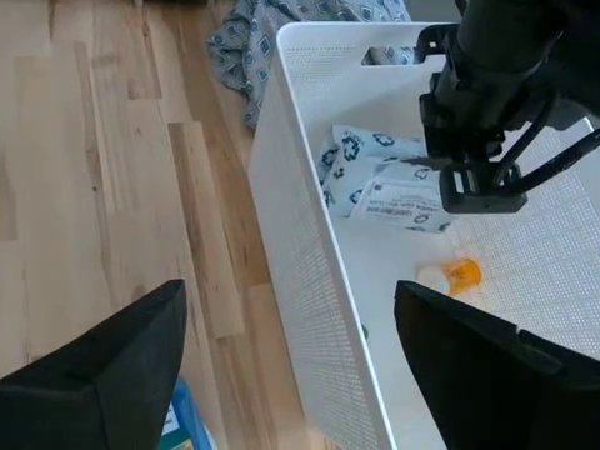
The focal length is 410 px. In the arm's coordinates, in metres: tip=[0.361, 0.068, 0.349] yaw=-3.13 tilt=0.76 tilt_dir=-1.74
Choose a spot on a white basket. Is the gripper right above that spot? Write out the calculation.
White basket: pixel (560, 254)
Spot straight below the gripper: (212, 366)
Error right in the picture ≈ 0.350 m
Error up in the picture ≈ 0.108 m
Picture right, in the arm's axes = (cos(yaw), sin(yaw)) = (cos(-3.13), sin(-3.13)) = (-1.000, -0.012)
Picture up, in the arm's axes = (-sin(yaw), cos(yaw)) = (0.012, -1.000)
Move = error right * picture right + error up * picture up = 0.350 * (-1.000, -0.012) + 0.108 * (0.012, -1.000) = (-0.349, -0.112) m
New position = tip + move = (0.361, 0.068) + (-0.349, -0.112) = (0.012, -0.044) m
Distance to move = sqrt((-0.349)^2 + (-0.112)^2) = 0.367 m
Lined up (within 0.02 m)? 0.367 >= 0.02, so no
